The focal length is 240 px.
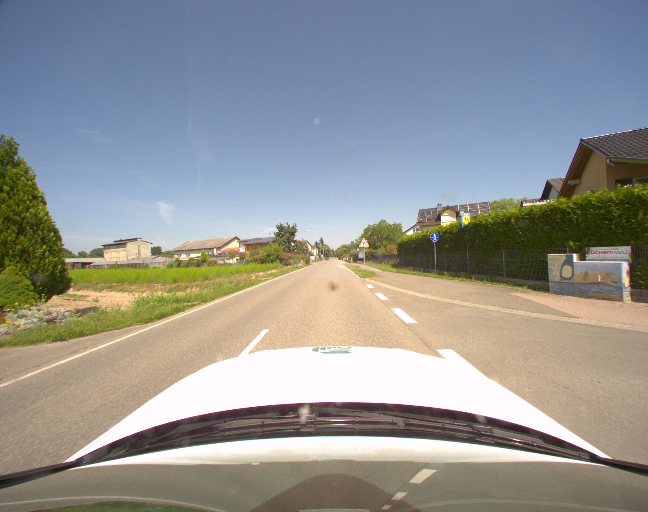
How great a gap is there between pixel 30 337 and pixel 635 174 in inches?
1023

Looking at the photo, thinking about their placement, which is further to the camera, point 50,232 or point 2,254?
point 50,232

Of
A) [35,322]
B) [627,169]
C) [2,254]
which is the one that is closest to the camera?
[35,322]

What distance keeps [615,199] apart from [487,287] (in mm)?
4593

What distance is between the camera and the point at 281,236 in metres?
56.9

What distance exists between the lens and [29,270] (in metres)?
7.37

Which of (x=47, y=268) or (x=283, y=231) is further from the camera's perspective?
(x=283, y=231)

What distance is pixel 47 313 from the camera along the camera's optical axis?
6.17 m

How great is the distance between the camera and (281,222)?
190 ft

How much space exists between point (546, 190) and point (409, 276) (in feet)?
87.0

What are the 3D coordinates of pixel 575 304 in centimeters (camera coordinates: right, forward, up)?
(705, 693, -140)

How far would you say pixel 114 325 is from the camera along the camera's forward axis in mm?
5957

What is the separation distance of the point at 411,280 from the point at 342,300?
7.16 m

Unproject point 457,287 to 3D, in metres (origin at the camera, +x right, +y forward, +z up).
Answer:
(5.54, 10.44, -1.42)

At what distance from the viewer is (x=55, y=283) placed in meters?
8.18

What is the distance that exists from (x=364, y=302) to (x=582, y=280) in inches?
282

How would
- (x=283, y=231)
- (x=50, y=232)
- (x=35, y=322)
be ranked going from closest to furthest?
(x=35, y=322) → (x=50, y=232) → (x=283, y=231)

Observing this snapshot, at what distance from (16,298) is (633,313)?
1531 centimetres

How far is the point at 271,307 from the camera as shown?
24.7 ft

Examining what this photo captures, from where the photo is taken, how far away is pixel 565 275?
8374 millimetres

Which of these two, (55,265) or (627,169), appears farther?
(627,169)

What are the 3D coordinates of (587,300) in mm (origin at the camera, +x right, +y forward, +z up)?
(7778, 7291, -1360)

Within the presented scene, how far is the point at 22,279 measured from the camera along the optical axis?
6445mm
